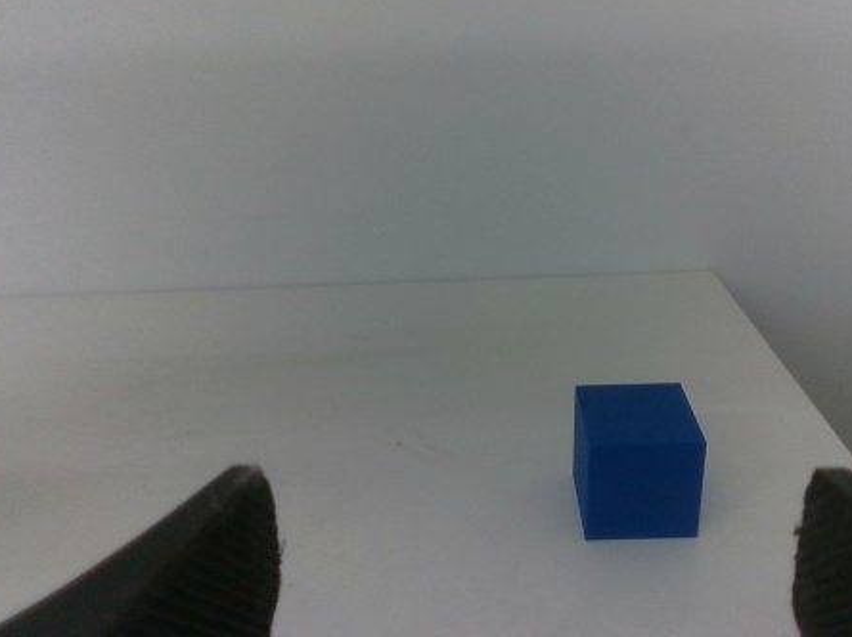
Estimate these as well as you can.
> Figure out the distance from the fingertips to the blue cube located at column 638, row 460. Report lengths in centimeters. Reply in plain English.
From the end effector fingertips to the blue cube located at column 638, row 460 it is 25 centimeters.
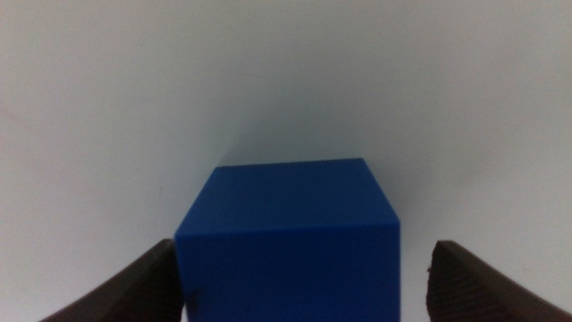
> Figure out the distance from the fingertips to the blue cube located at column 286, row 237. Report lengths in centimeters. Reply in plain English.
From the end effector fingertips to the blue cube located at column 286, row 237 it is 3 centimeters.
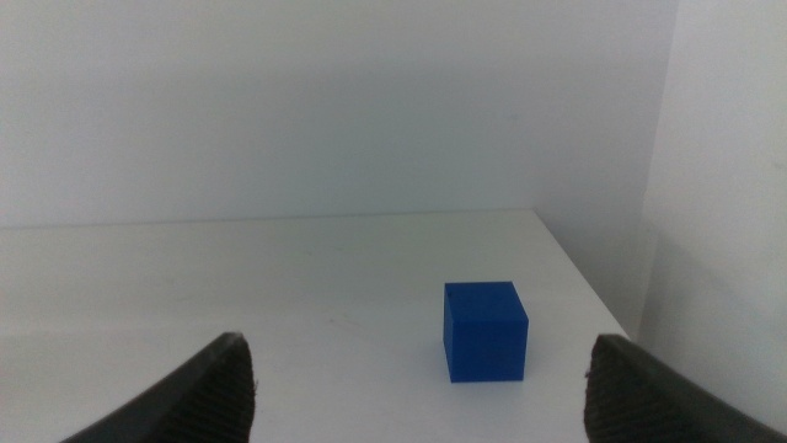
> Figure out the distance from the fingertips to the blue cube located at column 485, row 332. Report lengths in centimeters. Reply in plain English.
From the end effector fingertips to the blue cube located at column 485, row 332 it is 25 centimeters.
